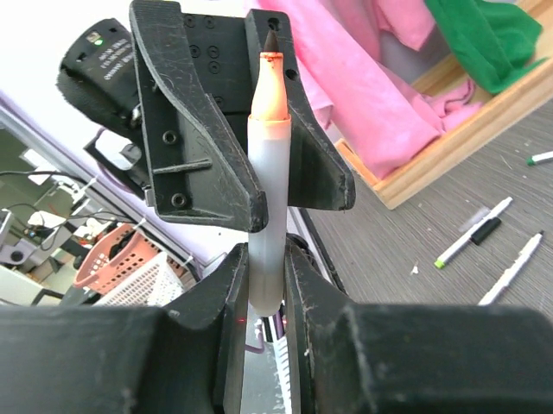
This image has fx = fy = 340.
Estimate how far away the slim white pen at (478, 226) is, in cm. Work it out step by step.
Physical size: about 12.8 cm
Endpoints: (436, 265), (510, 197)
Size in pixels = sqrt((510 - 436)^2 + (265 - 197)^2) = 100 px
Distance = focal length * physical size / size in pixels = 340 * 12.8 / 100 = 43.5 cm
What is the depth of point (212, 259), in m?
0.853
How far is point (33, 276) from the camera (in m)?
3.889
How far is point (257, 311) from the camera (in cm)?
13.4
